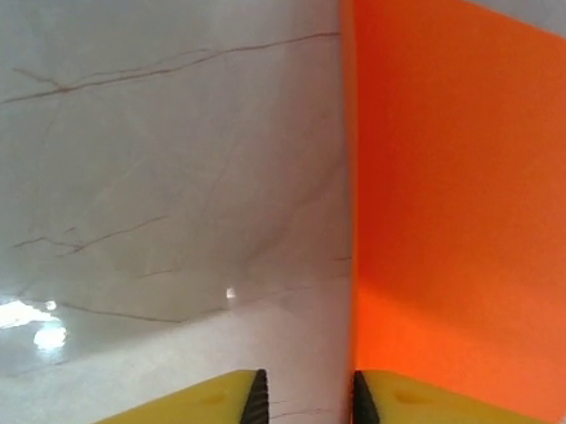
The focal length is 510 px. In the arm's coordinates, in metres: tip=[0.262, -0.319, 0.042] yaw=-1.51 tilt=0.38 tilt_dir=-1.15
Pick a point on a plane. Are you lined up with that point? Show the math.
Plane: at (507, 215)
Spot straight below the gripper: (271, 327)
Gap right in the picture ≈ 0.057 m
Gap up in the picture ≈ 0.022 m
Picture right, in the arm's axes = (cos(yaw), sin(yaw)) = (cos(-1.51), sin(-1.51)) = (0.061, -0.998)
Picture up, in the arm's axes = (-sin(yaw), cos(yaw)) = (0.998, 0.061)
Move = gap right · picture right + gap up · picture up = 0.057 · (0.061, -0.998) + 0.022 · (0.998, 0.061) = (0.025, -0.056) m
Goal = tip + move = (0.262, -0.319) + (0.025, -0.056) = (0.287, -0.375) m
Distance to move = √(0.025² + (-0.056)²) = 0.061 m
Lined up (within 0.02 m)? 0.061 ≥ 0.02, so no
